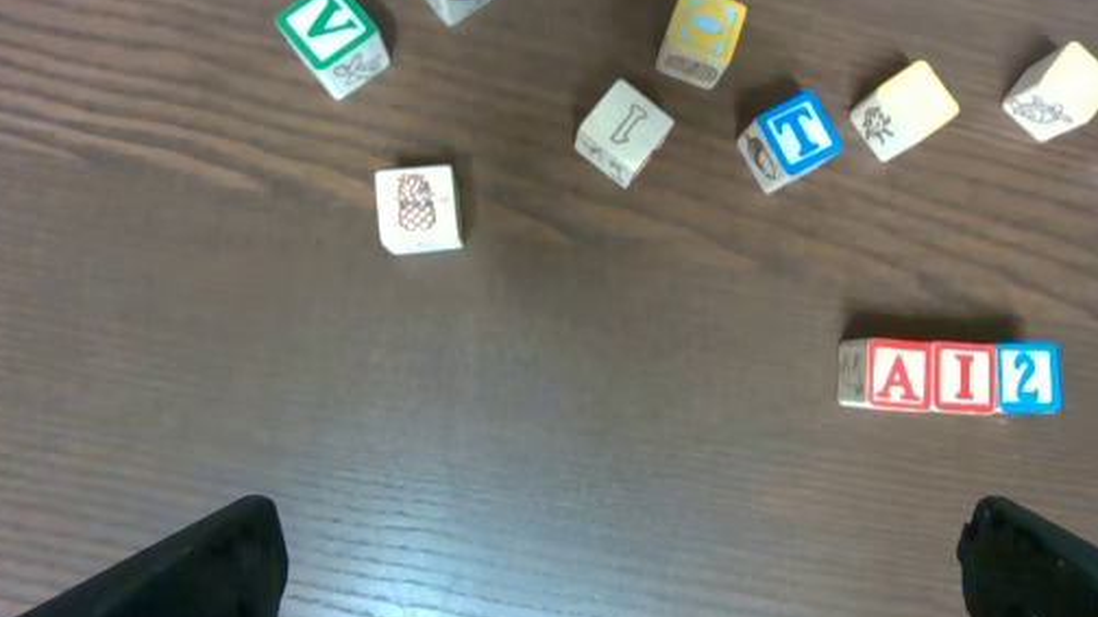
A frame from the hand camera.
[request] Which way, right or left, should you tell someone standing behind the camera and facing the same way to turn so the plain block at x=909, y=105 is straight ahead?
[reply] Right.
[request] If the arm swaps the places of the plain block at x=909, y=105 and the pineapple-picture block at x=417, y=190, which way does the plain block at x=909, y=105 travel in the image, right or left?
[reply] Left.
